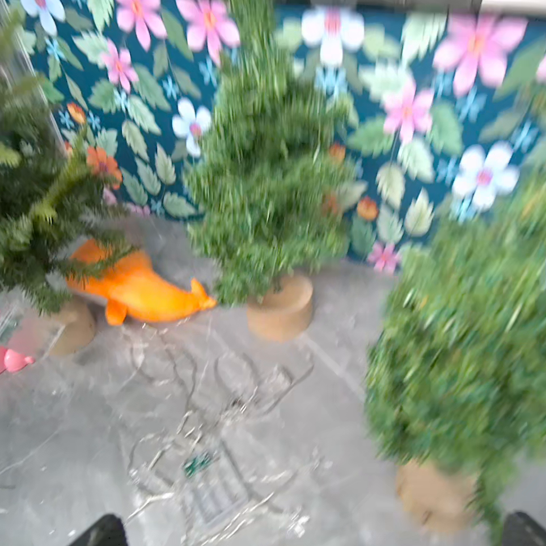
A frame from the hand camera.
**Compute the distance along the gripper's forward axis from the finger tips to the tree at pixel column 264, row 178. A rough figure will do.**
14 inches

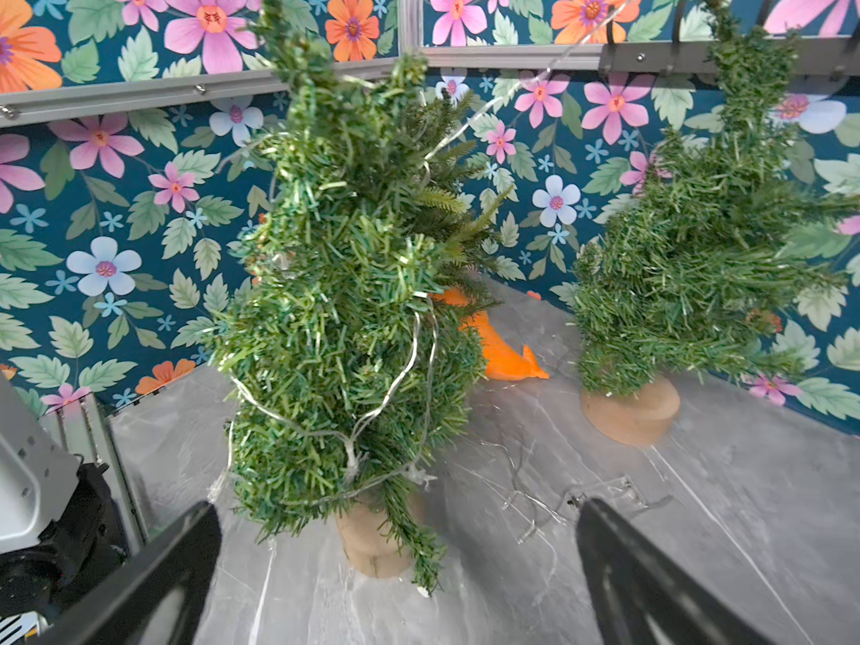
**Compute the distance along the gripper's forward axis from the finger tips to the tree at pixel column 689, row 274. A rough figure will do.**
9 inches

